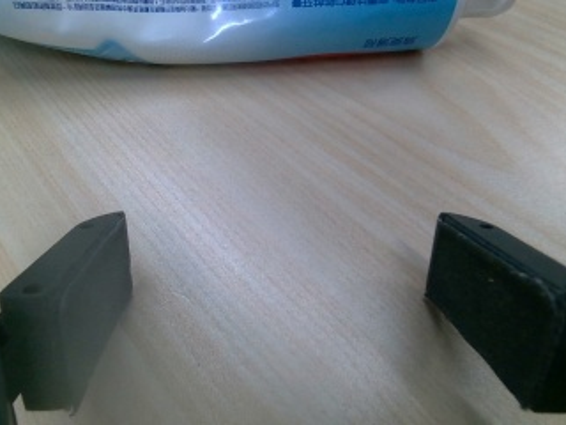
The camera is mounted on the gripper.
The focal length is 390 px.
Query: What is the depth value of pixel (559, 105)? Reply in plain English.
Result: Looks like 0.149 meters.
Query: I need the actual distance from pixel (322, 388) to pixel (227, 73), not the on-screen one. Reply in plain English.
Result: About 0.117 meters.
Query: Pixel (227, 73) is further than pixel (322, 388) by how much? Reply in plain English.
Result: The gap is 0.057 meters.
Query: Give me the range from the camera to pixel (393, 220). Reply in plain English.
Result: Approximately 0.121 meters.
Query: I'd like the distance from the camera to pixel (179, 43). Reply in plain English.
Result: The depth is 0.142 meters.
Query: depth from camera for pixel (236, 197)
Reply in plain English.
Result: 0.118 meters.
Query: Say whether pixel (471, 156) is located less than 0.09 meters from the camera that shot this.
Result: no
